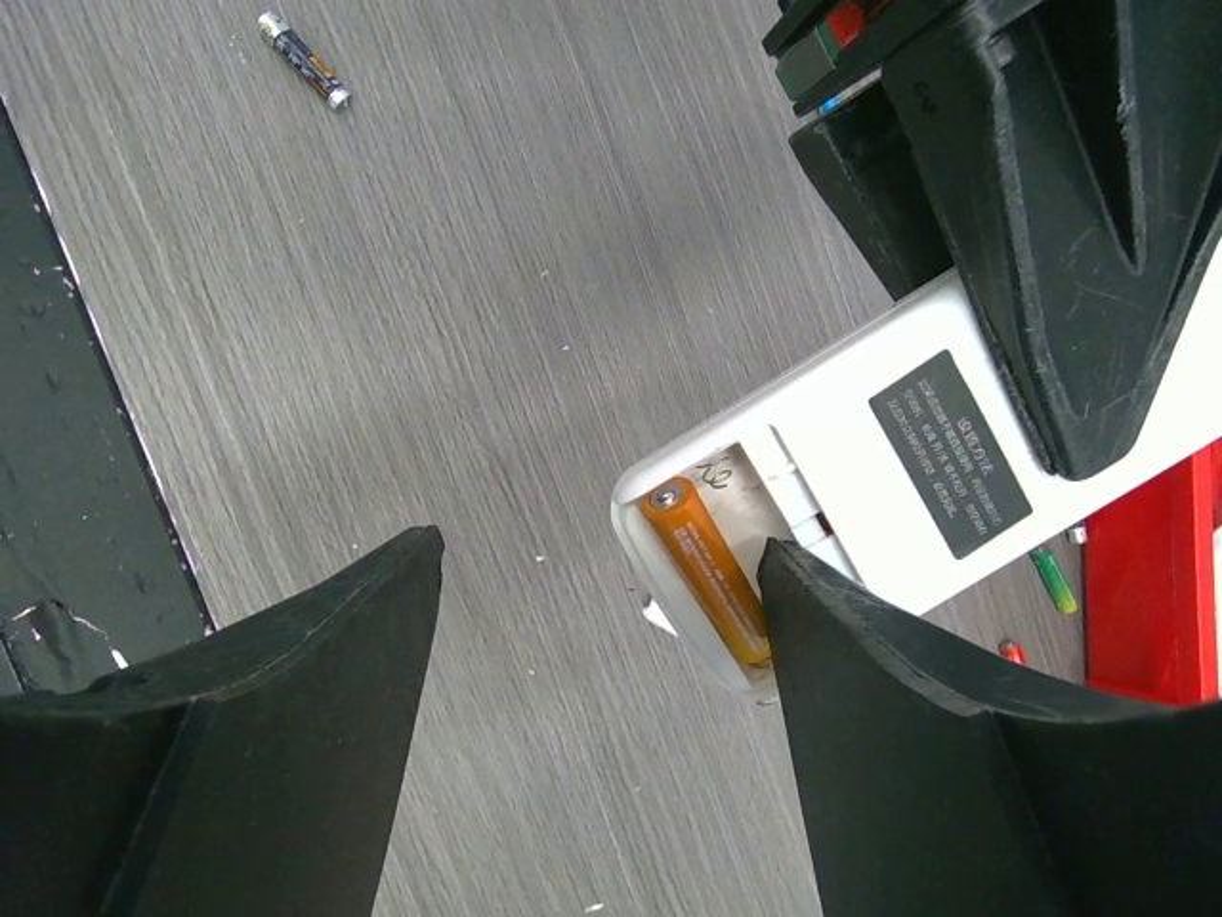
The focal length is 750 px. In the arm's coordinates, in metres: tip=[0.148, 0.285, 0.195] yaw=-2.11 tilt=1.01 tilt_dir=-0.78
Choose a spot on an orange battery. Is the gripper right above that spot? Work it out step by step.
Orange battery: at (676, 511)
Where the gripper would land: (599, 548)
Error right in the picture ≈ 0.009 m
Error up in the picture ≈ 0.007 m
Picture right, in the arm's axes = (cos(yaw), sin(yaw)) = (cos(-2.11), sin(-2.11)) = (-0.513, -0.858)
Picture up, in the arm's axes = (-sin(yaw), cos(yaw)) = (0.858, -0.513)
Move = error right * picture right + error up * picture up = 0.009 * (-0.513, -0.858) + 0.007 * (0.858, -0.513) = (0.001, -0.011) m
Target = tip + move = (0.148, 0.285) + (0.001, -0.011) = (0.149, 0.274) m
Distance to move = sqrt(0.001^2 + (-0.011)^2) = 0.011 m
Lined up (within 0.02 m)? 0.011 < 0.02, so yes
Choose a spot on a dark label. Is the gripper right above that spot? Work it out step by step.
Dark label: at (930, 419)
Where the gripper would land: (599, 548)
Error right in the picture ≈ 0.048 m
Error up in the picture ≈ 0.023 m
Picture right, in the arm's axes = (cos(yaw), sin(yaw)) = (cos(-2.11), sin(-2.11)) = (-0.513, -0.858)
Picture up, in the arm's axes = (-sin(yaw), cos(yaw)) = (0.858, -0.513)
Move = error right * picture right + error up * picture up = 0.048 * (-0.513, -0.858) + 0.023 * (0.858, -0.513) = (-0.005, -0.053) m
Target = tip + move = (0.148, 0.285) + (-0.005, -0.053) = (0.143, 0.232) m
Distance to move = sqrt((-0.005)^2 + (-0.053)^2) = 0.053 m
Lined up (within 0.02 m)? 0.053 >= 0.02, so no
